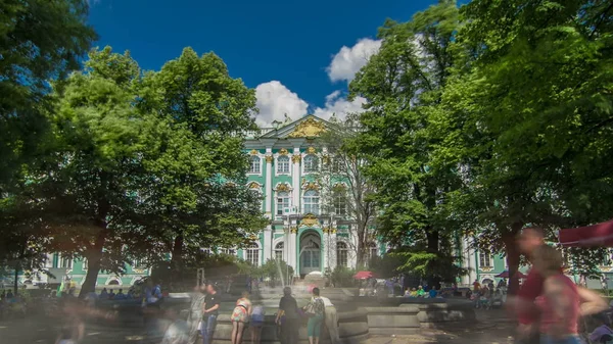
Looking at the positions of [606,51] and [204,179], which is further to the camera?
[204,179]

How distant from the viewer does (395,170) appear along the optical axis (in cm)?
2348

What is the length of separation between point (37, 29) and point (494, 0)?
9659 mm

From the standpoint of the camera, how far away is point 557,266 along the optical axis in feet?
15.2

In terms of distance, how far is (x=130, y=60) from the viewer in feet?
85.6

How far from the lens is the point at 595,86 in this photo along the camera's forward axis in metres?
8.41

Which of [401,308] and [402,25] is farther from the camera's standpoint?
[402,25]

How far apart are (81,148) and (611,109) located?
17.5 m

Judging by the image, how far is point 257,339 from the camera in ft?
38.2

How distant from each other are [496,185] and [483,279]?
3474 cm

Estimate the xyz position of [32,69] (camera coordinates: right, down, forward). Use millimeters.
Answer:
(-5962, -2221, 10844)

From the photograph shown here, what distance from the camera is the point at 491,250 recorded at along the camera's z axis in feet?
80.0

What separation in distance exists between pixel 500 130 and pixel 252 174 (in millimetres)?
42289

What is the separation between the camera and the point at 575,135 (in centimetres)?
977

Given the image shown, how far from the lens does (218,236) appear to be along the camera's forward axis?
2647cm

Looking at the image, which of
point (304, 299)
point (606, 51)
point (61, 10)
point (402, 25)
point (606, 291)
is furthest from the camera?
point (606, 291)

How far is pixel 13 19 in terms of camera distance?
9688 mm

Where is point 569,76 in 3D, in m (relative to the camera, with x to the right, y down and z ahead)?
(4.74, -1.73, 8.99)

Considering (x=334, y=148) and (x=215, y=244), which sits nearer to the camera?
(x=215, y=244)

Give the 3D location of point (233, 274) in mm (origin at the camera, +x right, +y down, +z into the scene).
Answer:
(-4813, 6732, 32875)

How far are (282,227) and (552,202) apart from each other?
3496cm

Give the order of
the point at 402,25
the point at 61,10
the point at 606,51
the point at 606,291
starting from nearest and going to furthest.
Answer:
the point at 606,51, the point at 61,10, the point at 402,25, the point at 606,291

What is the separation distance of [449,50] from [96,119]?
14896 mm
